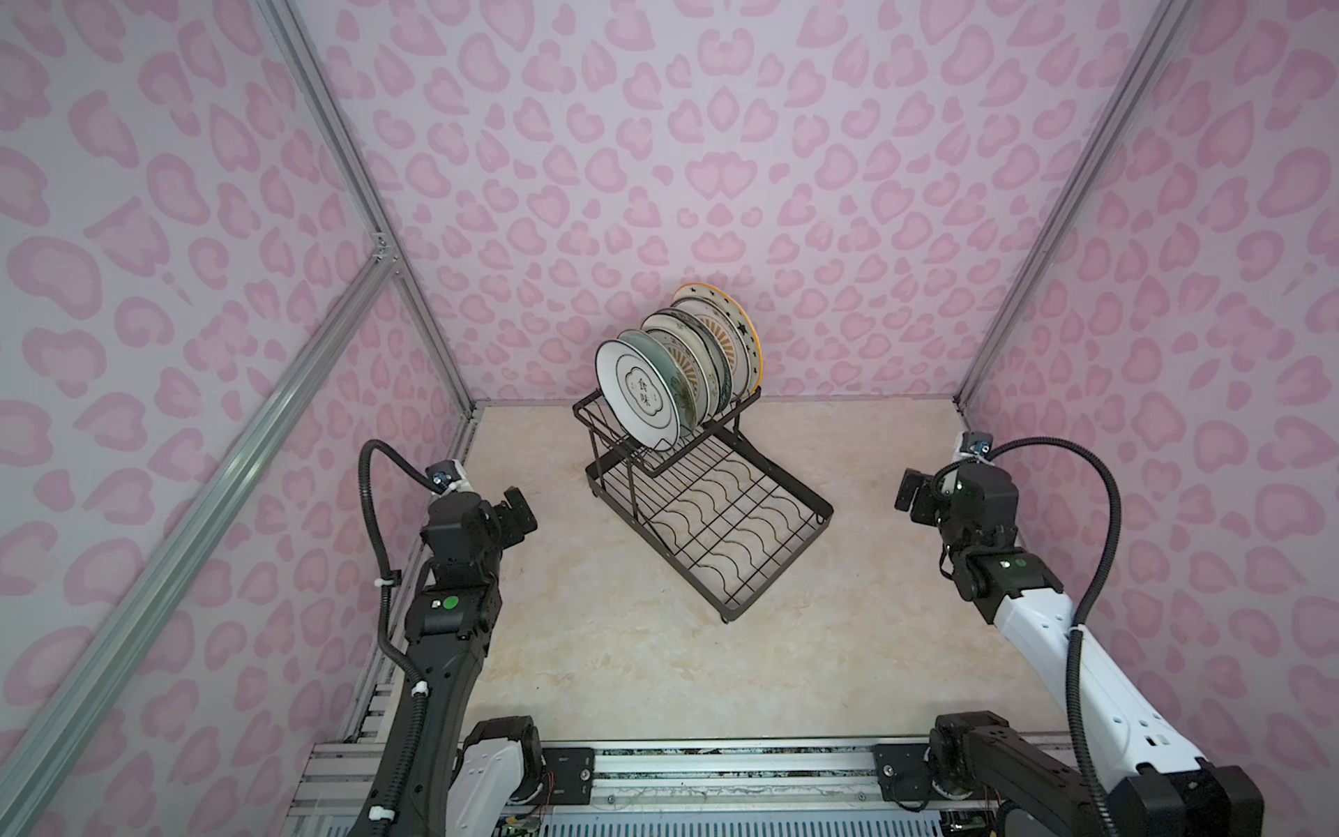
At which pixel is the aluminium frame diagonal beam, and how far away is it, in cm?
(169, 565), 53.7 cm
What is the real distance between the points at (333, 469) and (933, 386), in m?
1.243
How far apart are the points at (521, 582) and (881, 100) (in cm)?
99.9
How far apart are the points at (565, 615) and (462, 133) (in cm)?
81.3
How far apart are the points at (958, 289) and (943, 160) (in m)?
0.270
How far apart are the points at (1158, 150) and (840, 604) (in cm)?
83.6
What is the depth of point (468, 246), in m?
0.969
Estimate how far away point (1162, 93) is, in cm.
74.4
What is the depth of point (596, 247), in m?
0.982
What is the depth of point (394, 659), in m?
0.498
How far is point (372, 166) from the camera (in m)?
0.856
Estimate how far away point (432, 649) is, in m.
0.507
